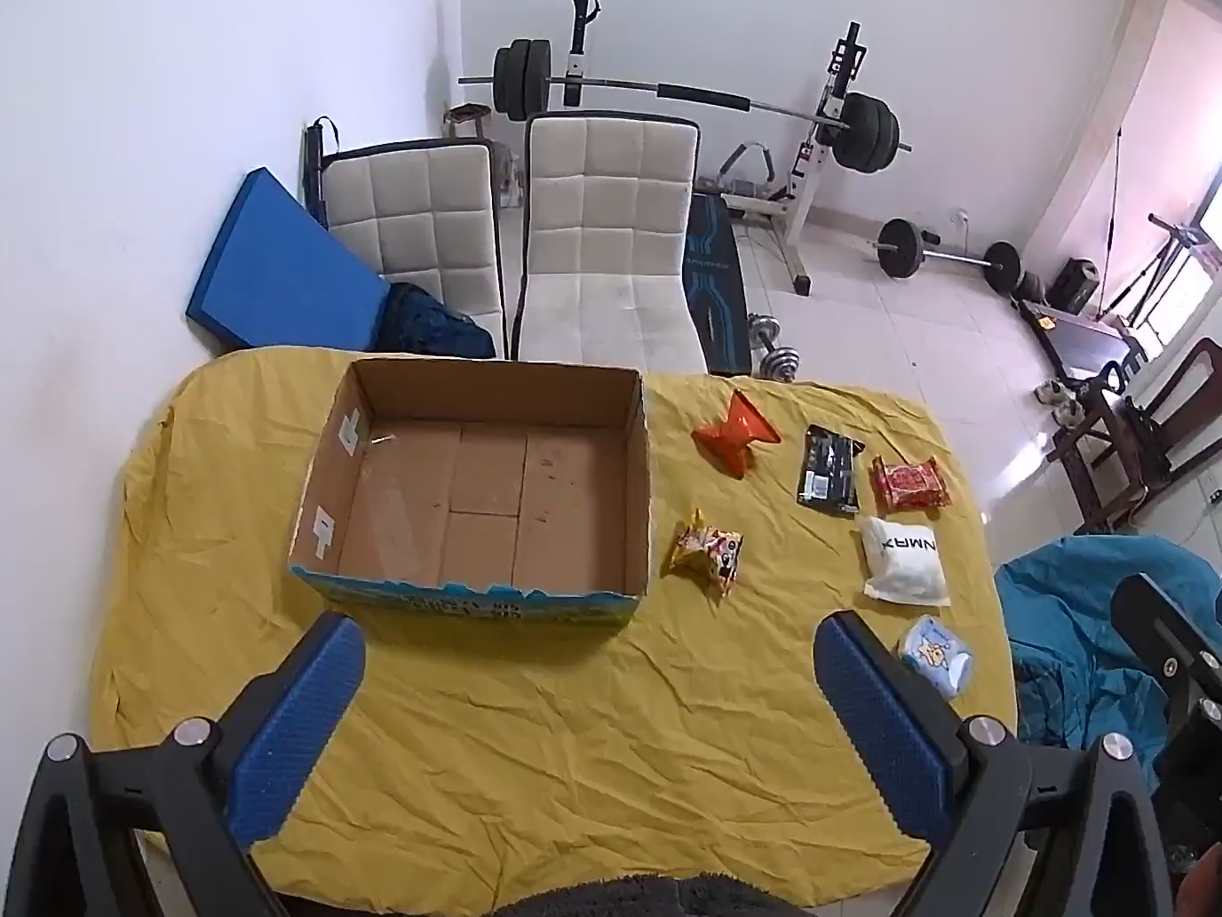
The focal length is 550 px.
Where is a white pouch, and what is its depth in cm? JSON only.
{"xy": [904, 562], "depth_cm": 52.6}
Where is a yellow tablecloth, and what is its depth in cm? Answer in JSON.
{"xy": [548, 739], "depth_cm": 45.9}
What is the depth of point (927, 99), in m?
1.61
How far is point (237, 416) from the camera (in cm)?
61.0
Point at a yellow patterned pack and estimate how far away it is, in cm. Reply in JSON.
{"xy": [707, 552], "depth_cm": 54.3}
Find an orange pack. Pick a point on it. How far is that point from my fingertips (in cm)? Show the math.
Where the fingertips would meet: pixel (584, 591), depth ~ 13.1 cm
Orange pack: pixel (733, 434), depth ~ 62.2 cm
Ahead = object depth - fingertip depth = 62.2 - 13.1 = 49.1 cm
Right of the fingertips ~ 17.2 cm
Down from the fingertips ~ -5.2 cm
Distance = sqrt(ahead**2 + right**2 + down**2) = sqrt(49.1**2 + 17.2**2 + (-5.2)**2) = 52.3 cm
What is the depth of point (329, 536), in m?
0.52
